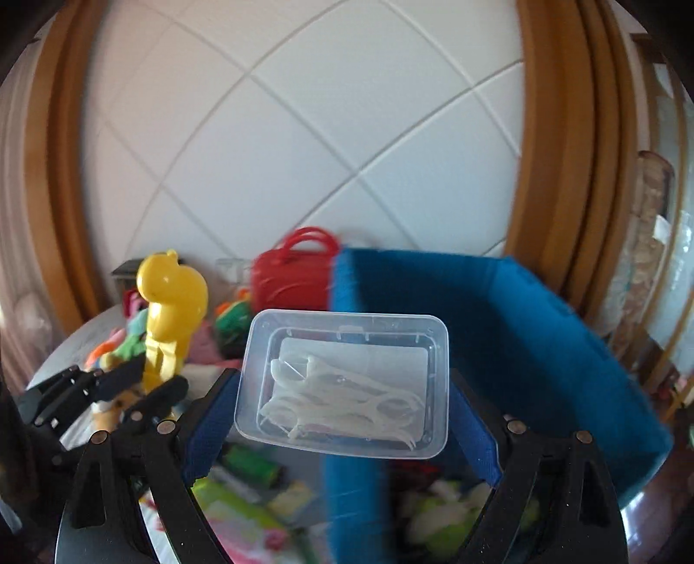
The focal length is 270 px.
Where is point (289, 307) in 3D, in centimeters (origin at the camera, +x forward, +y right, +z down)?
(63.3, -12.7, 2.7)

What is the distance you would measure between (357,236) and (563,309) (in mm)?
537

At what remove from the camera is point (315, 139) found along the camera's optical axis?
1.937 feet

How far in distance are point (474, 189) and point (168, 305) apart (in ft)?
2.44

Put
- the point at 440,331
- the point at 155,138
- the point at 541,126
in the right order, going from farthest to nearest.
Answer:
the point at 155,138
the point at 541,126
the point at 440,331

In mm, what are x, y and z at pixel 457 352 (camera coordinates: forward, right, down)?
(665, 311, 153)

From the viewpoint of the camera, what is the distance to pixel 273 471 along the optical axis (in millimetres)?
355

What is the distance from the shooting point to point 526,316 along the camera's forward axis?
0.45 meters

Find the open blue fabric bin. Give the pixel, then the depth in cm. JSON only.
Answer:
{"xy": [542, 330], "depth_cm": 39.6}

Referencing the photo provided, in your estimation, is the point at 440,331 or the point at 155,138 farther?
the point at 155,138

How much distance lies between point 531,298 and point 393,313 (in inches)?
12.21

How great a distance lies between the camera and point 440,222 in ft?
2.25

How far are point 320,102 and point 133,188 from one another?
0.66m

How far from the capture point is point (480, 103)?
50.5cm

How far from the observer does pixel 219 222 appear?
700mm

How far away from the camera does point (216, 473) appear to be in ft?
1.06

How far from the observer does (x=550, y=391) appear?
0.35 meters

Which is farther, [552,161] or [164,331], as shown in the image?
[552,161]
